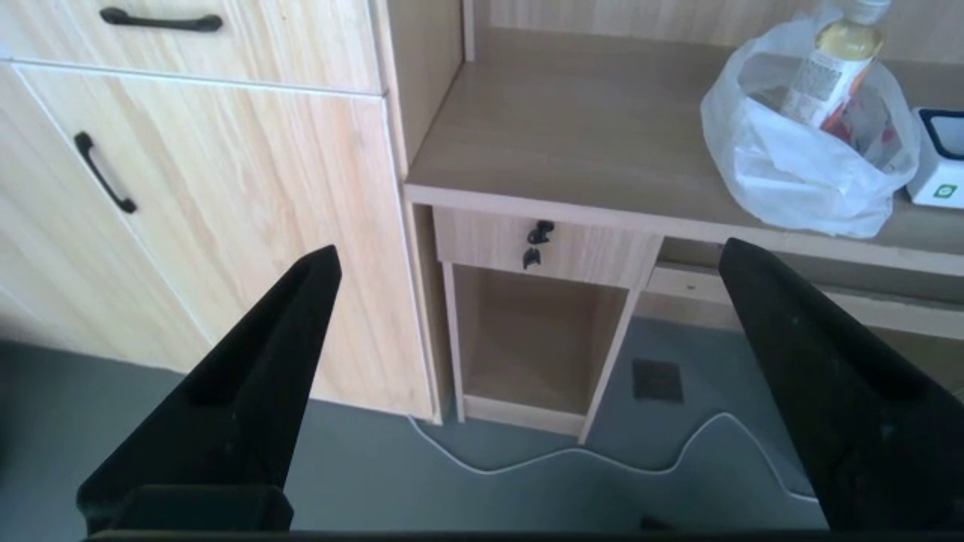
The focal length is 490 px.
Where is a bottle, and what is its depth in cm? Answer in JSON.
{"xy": [829, 80], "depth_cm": 56.6}
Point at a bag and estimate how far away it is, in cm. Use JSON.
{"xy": [811, 182], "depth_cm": 48.3}
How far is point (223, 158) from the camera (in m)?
0.594
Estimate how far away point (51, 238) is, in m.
0.779
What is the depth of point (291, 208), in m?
0.636
